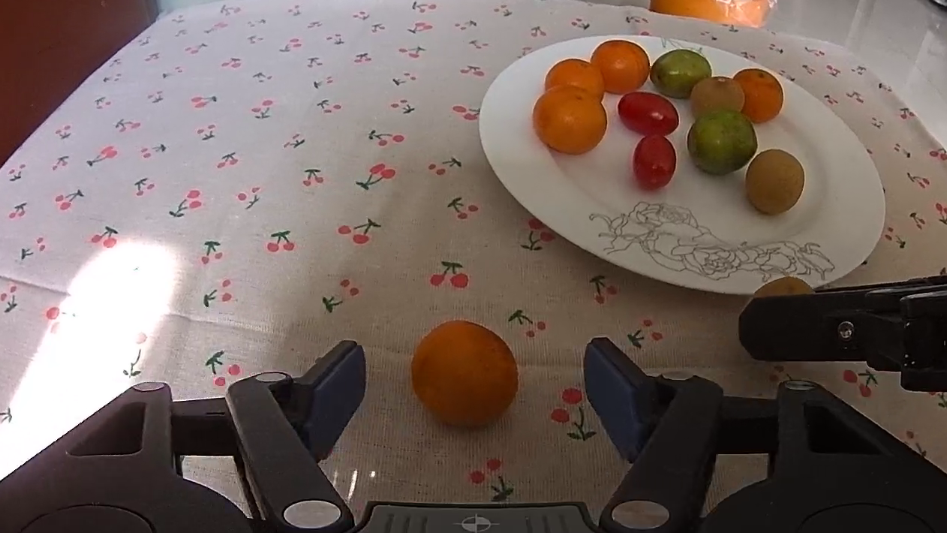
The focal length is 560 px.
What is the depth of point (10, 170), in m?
0.233
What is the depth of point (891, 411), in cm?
15.7
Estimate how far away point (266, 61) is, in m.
0.326
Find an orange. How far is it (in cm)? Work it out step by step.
Position in the image: (462, 369)
Endpoints: (426, 335), (503, 412)
Apparent size = √((503 - 426)² + (412 - 335)²) = 109 px
Real size ≈ 3.1 cm
Distance from the camera = focal length · real size / apparent size = 560 · 3.1 / 109 = 15.9 cm
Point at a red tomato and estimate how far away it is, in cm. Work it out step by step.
Position in the image: (641, 111)
Endpoints: (618, 113), (677, 113)
Apparent size = 677 - 618 = 59 px
Real size ≈ 2.9 cm
Distance from the camera = focal length · real size / apparent size = 560 · 2.9 / 59 = 27.5 cm
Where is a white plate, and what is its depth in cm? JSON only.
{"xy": [695, 233], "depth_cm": 21.7}
